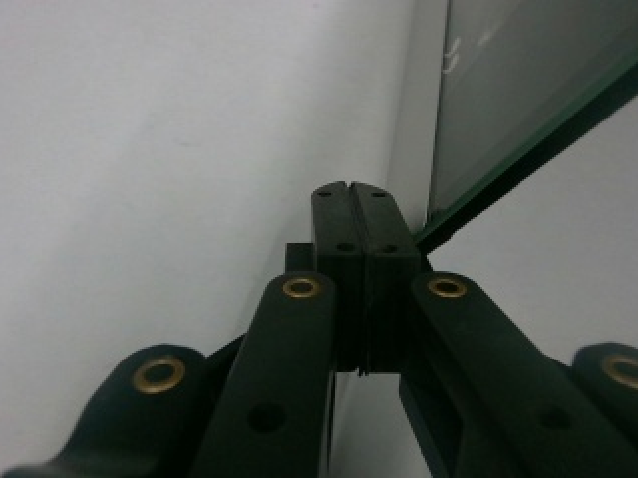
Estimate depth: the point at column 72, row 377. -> Looks like 10.1 centimeters.
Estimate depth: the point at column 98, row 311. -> Looks like 10.8 centimeters.
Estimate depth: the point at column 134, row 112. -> Looks like 13.6 centimeters.
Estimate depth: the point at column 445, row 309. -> Looks like 6.9 centimeters.
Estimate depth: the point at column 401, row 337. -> Looks like 8.2 centimeters.
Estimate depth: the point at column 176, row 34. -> Looks like 15.2 centimeters.
